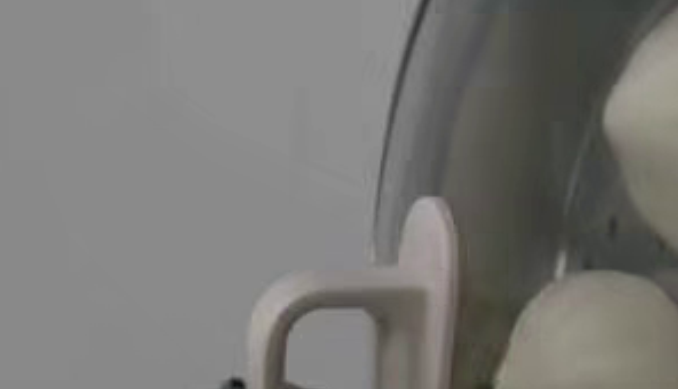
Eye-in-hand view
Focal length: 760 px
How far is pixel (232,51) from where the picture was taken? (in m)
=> 0.470 m
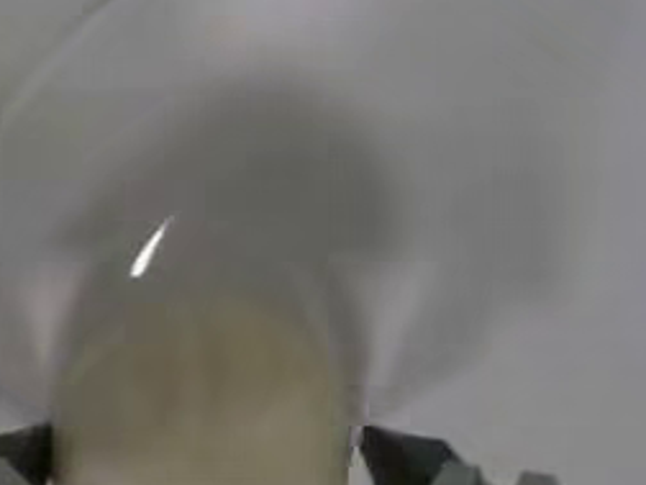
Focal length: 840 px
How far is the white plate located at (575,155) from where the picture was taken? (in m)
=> 0.252 m
